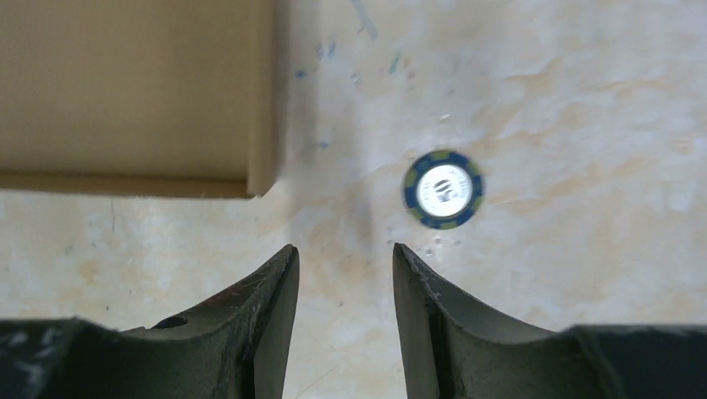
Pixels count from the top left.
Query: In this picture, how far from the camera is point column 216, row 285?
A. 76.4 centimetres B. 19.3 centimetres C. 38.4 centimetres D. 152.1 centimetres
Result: B. 19.3 centimetres
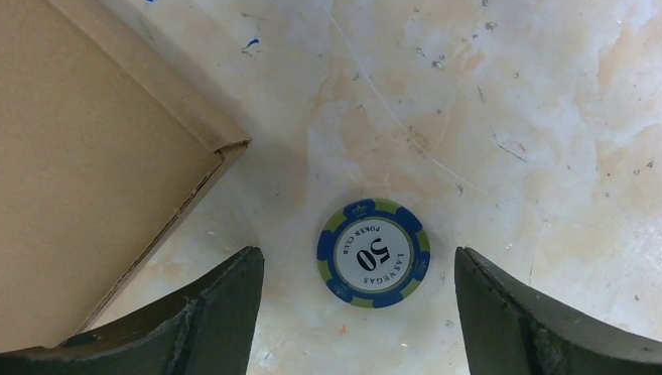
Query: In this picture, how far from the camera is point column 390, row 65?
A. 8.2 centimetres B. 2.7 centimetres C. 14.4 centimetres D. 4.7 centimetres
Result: C. 14.4 centimetres
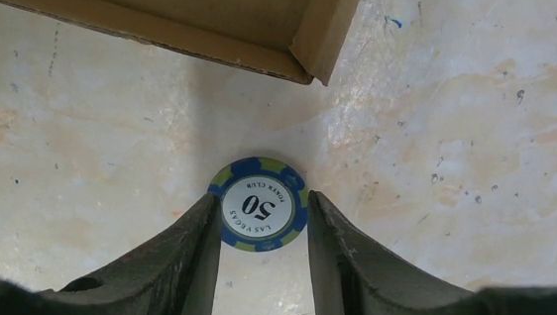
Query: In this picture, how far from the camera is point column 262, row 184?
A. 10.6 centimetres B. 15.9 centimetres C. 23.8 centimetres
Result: B. 15.9 centimetres
